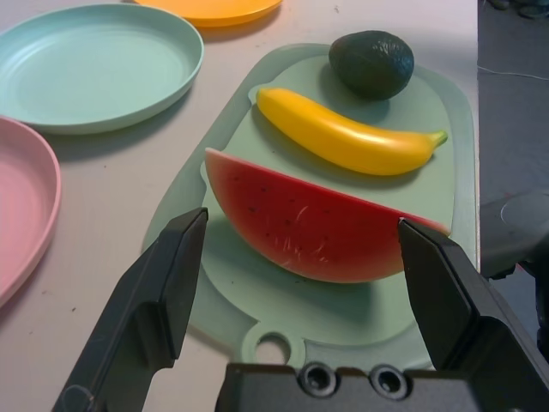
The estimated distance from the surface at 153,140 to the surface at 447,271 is 232 millimetres.
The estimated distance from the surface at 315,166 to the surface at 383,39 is 135 millimetres.
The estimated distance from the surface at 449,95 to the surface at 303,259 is 244 millimetres.
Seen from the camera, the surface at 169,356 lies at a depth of 91 millimetres.
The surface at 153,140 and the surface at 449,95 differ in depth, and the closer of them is the surface at 153,140.
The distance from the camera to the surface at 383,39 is 290 millimetres.
